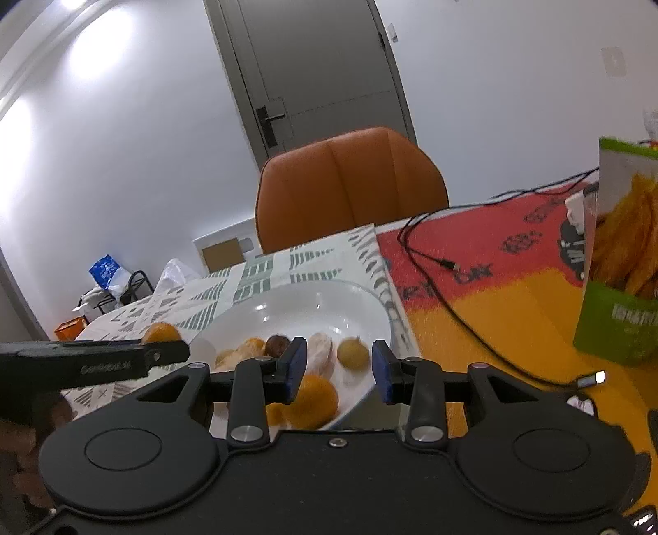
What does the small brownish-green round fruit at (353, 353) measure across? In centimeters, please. 2.4 cm
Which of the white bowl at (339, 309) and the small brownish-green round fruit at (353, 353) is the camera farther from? The white bowl
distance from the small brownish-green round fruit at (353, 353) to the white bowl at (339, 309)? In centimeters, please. 6.8 cm
